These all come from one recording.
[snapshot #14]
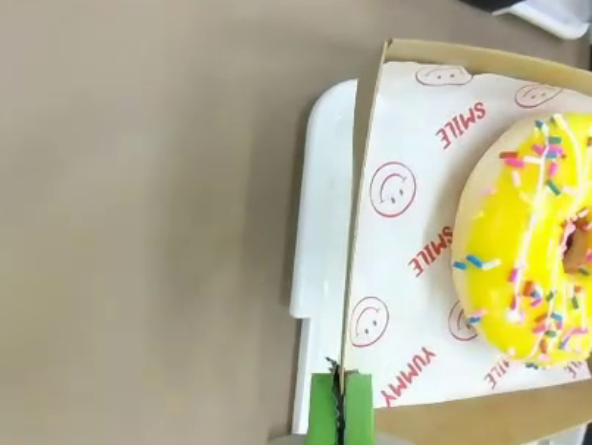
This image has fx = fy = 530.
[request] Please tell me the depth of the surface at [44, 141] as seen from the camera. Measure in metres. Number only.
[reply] 0.326
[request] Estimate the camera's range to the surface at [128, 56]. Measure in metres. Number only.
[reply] 0.344
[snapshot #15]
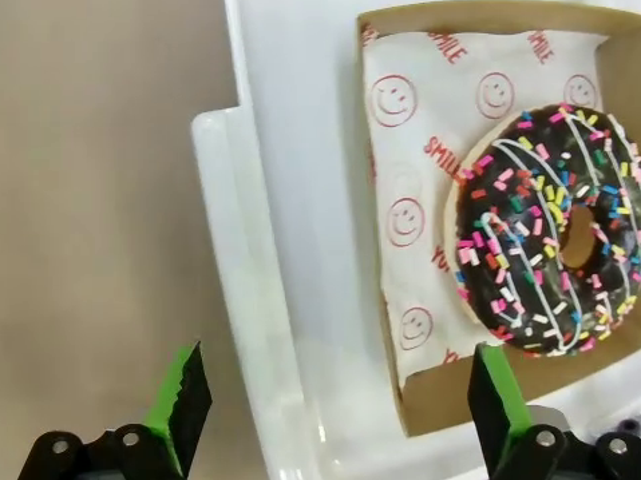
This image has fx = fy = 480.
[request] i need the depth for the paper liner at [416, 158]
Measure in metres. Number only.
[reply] 0.173
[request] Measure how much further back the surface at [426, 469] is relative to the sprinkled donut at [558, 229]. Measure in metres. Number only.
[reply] 0.052
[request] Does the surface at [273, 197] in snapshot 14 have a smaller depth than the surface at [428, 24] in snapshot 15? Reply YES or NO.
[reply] NO
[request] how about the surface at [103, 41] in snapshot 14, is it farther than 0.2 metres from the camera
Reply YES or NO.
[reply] YES
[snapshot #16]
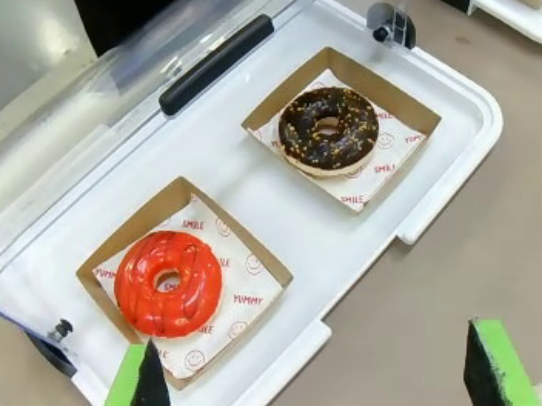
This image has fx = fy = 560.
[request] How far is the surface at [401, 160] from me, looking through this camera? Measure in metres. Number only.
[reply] 0.507
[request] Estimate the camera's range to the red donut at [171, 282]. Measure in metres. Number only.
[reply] 0.456
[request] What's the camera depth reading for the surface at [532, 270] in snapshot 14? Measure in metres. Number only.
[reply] 0.158
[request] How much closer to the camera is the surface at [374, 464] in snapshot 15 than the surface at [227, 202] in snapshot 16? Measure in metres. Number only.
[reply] 0.305
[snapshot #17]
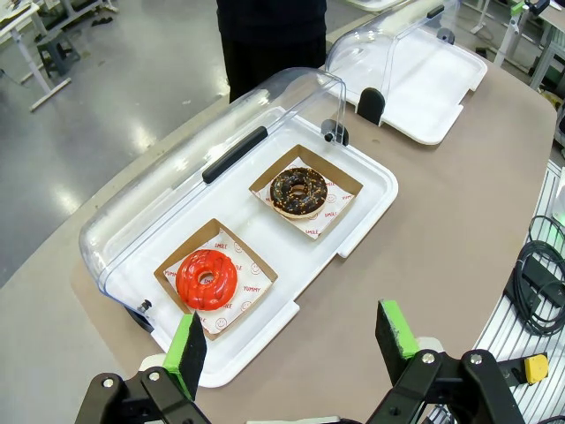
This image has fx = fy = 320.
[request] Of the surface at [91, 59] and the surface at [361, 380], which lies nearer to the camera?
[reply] surface at [361, 380]
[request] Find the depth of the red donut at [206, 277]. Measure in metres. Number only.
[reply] 0.448
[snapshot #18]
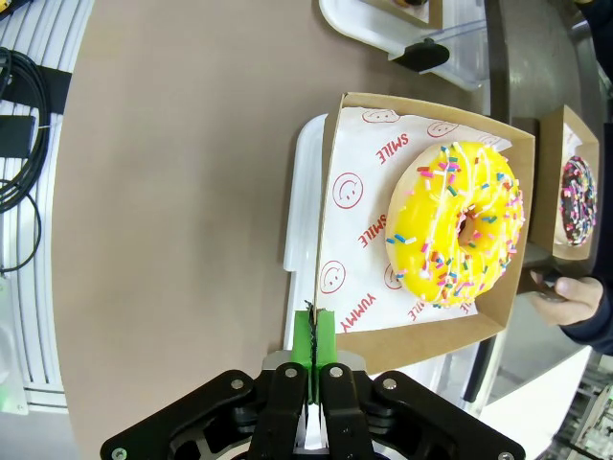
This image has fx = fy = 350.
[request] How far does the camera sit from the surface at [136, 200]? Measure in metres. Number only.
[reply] 0.320
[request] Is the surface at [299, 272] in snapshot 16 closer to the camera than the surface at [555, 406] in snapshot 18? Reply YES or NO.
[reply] YES
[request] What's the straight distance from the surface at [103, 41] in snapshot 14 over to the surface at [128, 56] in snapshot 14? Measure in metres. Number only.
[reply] 0.021
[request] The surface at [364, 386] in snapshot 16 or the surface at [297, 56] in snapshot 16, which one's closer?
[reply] surface at [364, 386] in snapshot 16
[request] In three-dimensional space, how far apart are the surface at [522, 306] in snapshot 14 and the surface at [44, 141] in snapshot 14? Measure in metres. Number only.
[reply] 0.304
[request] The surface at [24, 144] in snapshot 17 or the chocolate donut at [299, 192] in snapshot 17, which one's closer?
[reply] chocolate donut at [299, 192] in snapshot 17
